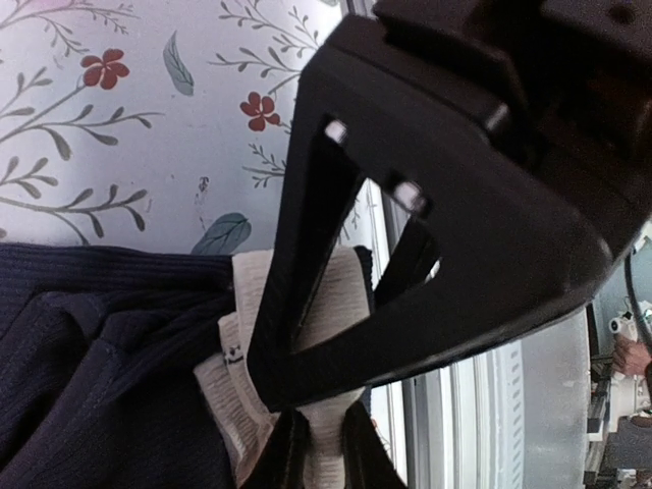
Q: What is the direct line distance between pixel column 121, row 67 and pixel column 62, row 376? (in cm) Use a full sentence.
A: The distance from pixel column 121, row 67 to pixel column 62, row 376 is 9.9 centimetres.
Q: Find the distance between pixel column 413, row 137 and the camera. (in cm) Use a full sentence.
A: Measured from the camera, pixel column 413, row 137 is 4.4 centimetres away.
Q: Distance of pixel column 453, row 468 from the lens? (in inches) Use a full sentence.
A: The range from the camera to pixel column 453, row 468 is 6.4 inches.
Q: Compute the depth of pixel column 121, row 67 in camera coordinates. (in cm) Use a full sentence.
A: The distance from the camera to pixel column 121, row 67 is 9.6 centimetres.
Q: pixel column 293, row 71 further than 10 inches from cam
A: No
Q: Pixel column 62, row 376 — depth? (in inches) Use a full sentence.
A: Looking through the camera, pixel column 62, row 376 is about 2.6 inches away.
